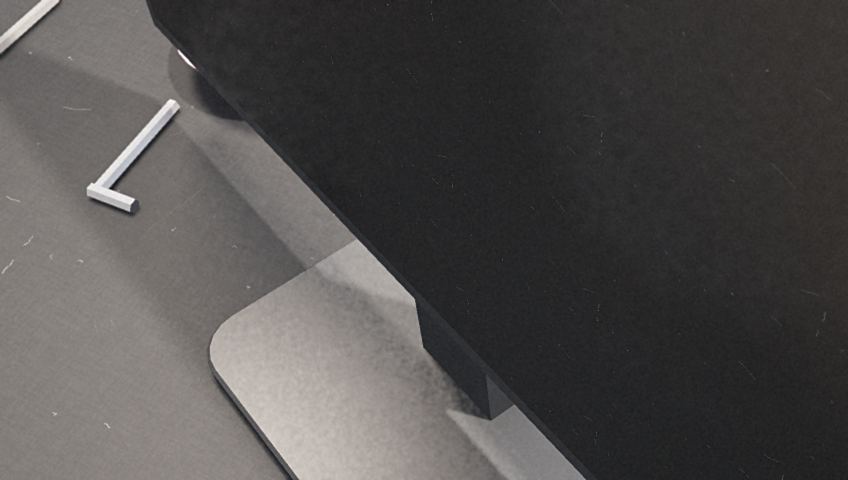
I need to know: is the spot at (x=451, y=444) over 25 centimeters from the camera?
A: No
B: Yes
B
For this photo, is the hex key at (x=128, y=159) or the spot at (x=536, y=70) closer to the camera?
A: the hex key at (x=128, y=159)
B: the spot at (x=536, y=70)
B
Distance of the spot at (x=395, y=233) from the lens?
A: 34 centimeters
B: 23 centimeters
C: 52 centimeters
D: 78 centimeters
C
Tell me the distance from the viewpoint to the spot at (x=330, y=310).
A: 63 centimeters
B: 35 centimeters
C: 115 centimeters
D: 208 centimeters
A
